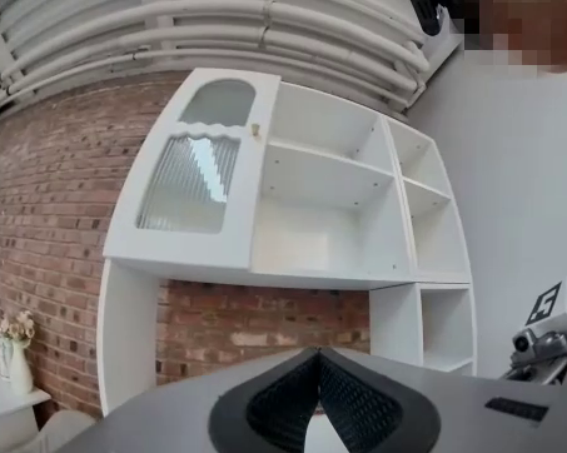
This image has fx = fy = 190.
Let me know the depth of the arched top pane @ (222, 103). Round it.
Roughly 0.50 metres.
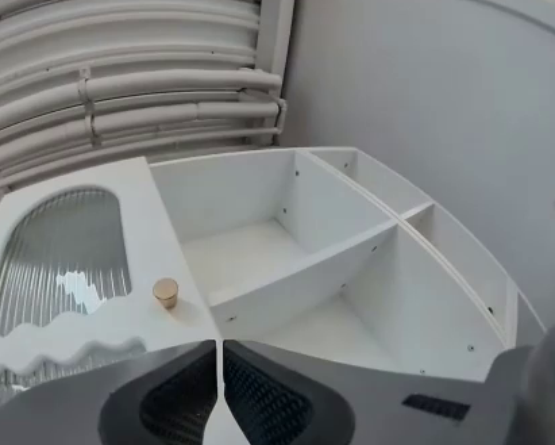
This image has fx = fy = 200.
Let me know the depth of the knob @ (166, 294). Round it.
Roughly 0.13 metres.
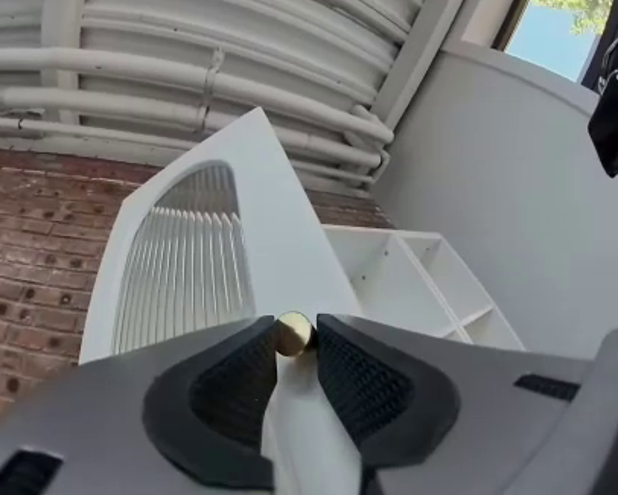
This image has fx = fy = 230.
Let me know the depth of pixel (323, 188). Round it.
Roughly 1.40 metres.
